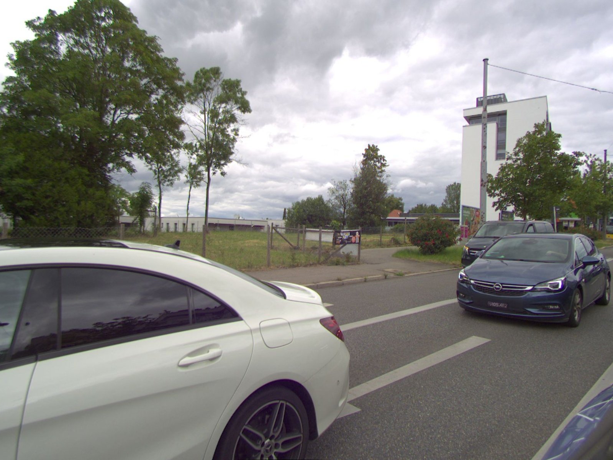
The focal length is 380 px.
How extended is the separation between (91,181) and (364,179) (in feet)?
142

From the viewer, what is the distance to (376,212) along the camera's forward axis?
6087 cm

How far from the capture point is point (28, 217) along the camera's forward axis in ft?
66.7

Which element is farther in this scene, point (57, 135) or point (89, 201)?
point (57, 135)

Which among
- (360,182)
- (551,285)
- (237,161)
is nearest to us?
(551,285)

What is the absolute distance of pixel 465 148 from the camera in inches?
2995

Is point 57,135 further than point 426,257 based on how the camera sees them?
Yes

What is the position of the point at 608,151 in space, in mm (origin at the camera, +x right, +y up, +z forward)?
(36948, 9229, 48837)

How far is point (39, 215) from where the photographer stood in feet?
66.5

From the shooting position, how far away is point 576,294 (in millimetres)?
5991

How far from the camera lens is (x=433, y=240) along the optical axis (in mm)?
17600

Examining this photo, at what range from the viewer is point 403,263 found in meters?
15.4

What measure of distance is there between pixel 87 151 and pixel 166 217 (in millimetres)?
44650

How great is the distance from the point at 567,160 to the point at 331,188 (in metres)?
38.4

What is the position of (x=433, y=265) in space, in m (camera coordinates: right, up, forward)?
(4.95, -1.32, 15.24)

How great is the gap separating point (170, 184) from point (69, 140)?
15.1m

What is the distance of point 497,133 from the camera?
73.0 meters

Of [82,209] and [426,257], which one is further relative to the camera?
[82,209]

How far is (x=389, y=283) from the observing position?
10334mm

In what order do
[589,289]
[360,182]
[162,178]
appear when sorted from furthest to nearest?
[360,182], [162,178], [589,289]

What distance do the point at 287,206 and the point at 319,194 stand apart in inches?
209

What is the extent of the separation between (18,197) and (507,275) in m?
22.9

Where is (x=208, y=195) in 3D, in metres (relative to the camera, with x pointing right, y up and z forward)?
(-8.53, 2.89, 32.77)
